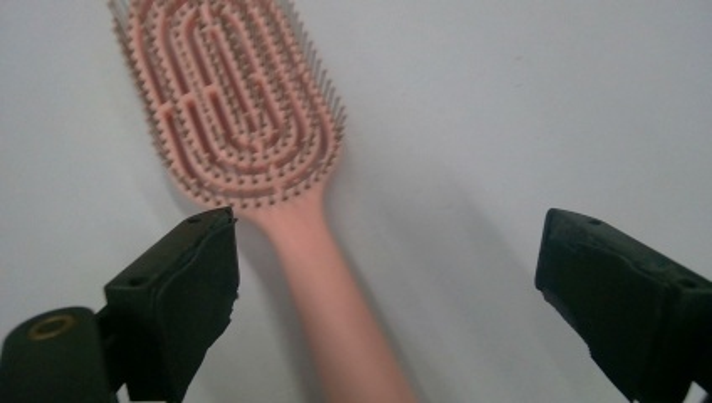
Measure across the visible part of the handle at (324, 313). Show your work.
Real size ~ 2.5 cm
Edge pixels: (302, 324), (361, 296)
Size in pixels = sqrt((361 - 302)**2 + (324 - 296)**2) = 65 px
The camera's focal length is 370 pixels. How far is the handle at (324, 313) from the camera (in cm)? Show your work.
Depth = focal length * real size / size in pixels = 370 * 2.5 / 65 = 14.2 cm
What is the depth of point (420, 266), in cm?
15.8
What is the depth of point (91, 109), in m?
0.15
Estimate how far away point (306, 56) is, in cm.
17.8
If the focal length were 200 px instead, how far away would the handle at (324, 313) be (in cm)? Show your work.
Depth = focal length * real size / size in pixels = 200 * 2.5 / 65 = 7.7 cm
